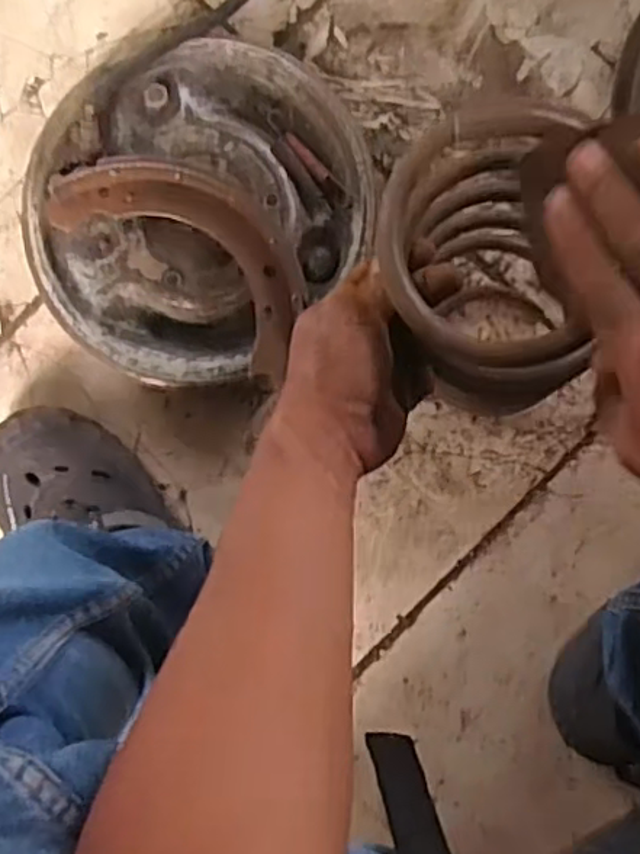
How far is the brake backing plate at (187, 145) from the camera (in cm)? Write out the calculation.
Opposite edges: (22, 210), (377, 210)
Real size ≈ 28.1 cm
Apparent size = 377 - 22 = 355 px
Focal length ≈ 840 px
Depth = focal length * real size / apparent size = 840 * 28.1 / 355 = 66.5 cm
